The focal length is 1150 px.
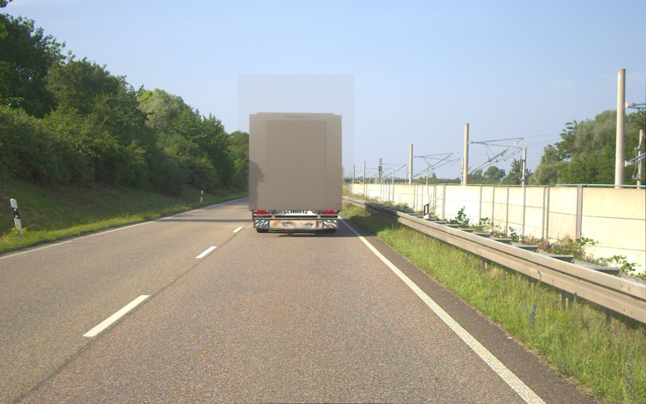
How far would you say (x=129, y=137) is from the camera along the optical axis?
76.0 meters

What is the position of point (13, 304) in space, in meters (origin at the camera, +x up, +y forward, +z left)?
(-1.27, 13.83, 3.69)

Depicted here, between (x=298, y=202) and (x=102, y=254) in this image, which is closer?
(x=102, y=254)

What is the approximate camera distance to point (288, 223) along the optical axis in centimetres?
3097

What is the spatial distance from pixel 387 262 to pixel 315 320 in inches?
353

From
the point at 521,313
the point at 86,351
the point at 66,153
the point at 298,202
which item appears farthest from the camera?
the point at 66,153

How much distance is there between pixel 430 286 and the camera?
1666 cm

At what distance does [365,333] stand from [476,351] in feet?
5.13

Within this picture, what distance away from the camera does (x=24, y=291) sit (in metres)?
15.4

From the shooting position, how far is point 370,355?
33.4ft

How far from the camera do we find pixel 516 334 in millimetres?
11492

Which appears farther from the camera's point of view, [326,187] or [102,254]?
[326,187]

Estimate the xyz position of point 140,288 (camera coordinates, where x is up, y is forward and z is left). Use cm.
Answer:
(-125, 1612, 253)

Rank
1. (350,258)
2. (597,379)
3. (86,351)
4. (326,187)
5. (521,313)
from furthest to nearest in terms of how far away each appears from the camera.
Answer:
(326,187)
(350,258)
(521,313)
(86,351)
(597,379)

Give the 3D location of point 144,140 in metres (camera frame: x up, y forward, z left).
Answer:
(3.69, 75.01, 11.47)

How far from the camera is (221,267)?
65.3ft

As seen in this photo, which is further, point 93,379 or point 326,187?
point 326,187

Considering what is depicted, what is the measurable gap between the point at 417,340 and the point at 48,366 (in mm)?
3523

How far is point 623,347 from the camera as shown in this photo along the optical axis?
9.52 meters

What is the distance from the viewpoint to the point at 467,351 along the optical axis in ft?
34.2

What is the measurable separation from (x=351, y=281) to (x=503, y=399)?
935 centimetres

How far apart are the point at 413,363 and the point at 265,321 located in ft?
10.1

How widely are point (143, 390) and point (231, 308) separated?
17.7ft
